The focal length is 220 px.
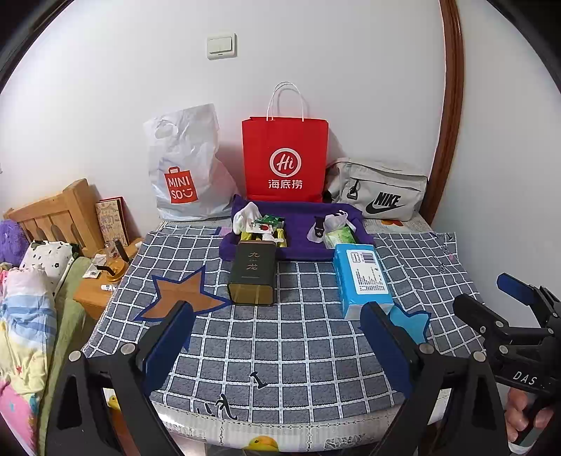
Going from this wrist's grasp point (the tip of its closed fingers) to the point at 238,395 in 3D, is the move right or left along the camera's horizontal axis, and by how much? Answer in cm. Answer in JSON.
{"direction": "left", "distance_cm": 5.6}

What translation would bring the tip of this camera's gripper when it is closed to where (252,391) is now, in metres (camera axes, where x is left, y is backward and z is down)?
(0.035, -0.132, 0.183)

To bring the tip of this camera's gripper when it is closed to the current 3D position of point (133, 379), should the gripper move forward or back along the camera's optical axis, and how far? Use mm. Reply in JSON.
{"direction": "back", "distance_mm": 81}

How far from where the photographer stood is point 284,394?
0.859 ft

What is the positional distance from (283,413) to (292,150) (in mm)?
574

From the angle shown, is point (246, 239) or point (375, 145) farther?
point (375, 145)

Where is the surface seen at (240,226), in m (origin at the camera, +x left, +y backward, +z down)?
(0.089, -0.512, -0.042)

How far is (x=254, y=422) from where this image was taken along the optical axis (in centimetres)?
22.2

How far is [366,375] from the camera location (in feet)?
0.918

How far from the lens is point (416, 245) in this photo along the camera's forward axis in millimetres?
542

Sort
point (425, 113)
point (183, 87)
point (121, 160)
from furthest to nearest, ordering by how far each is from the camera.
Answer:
point (121, 160)
point (425, 113)
point (183, 87)

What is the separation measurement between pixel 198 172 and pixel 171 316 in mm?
467

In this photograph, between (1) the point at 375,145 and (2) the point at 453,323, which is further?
(1) the point at 375,145

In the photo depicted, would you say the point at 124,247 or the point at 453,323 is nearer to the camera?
the point at 453,323

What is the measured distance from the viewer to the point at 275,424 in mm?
222

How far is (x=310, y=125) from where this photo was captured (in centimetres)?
49.5

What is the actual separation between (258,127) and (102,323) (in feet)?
1.931

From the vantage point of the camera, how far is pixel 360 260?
1.335 feet

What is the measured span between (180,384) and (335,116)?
2.545 feet

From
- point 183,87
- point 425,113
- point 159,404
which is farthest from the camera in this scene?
point 425,113

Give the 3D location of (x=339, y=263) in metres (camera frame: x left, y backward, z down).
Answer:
(-0.123, -0.410, 0.039)

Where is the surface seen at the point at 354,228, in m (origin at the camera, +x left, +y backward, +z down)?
(-0.204, -0.544, -0.042)

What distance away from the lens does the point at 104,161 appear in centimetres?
61.3

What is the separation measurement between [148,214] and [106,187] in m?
0.245

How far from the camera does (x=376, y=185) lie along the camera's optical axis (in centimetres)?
58.0

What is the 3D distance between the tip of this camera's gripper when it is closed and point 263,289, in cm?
23.6

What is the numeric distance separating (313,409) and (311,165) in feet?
1.837
